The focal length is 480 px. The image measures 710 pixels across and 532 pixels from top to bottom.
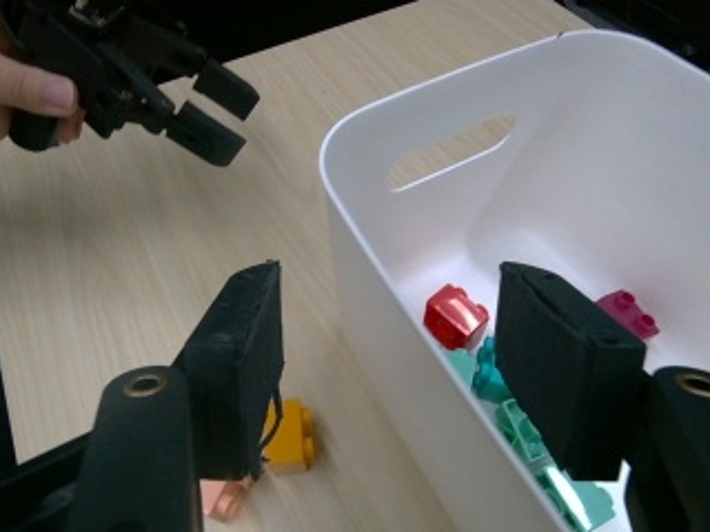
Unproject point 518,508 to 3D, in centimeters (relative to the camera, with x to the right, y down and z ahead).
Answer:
(4.7, 7.0, 13.8)

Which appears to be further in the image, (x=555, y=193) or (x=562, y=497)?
(x=555, y=193)

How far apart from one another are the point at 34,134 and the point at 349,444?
26.8cm

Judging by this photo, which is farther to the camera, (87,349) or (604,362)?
(87,349)

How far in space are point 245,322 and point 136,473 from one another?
2.8 centimetres

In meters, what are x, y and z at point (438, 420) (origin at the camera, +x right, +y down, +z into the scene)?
(0.030, 0.056, 0.176)

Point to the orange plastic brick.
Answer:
(293, 435)

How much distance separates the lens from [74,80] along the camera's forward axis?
237mm

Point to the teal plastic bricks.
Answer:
(493, 384)

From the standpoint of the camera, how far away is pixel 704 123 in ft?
0.73

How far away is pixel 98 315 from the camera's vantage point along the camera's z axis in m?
0.32

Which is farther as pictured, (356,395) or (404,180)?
(404,180)

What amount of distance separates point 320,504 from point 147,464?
0.744ft

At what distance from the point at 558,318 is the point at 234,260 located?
28.8cm

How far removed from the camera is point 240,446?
0.236 ft

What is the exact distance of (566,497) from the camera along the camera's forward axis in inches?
8.80

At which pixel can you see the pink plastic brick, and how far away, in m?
(225, 502), 0.228 m

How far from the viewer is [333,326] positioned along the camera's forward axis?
31.2 cm

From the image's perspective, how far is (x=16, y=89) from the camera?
233 millimetres

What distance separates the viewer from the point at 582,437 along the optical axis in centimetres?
7.4
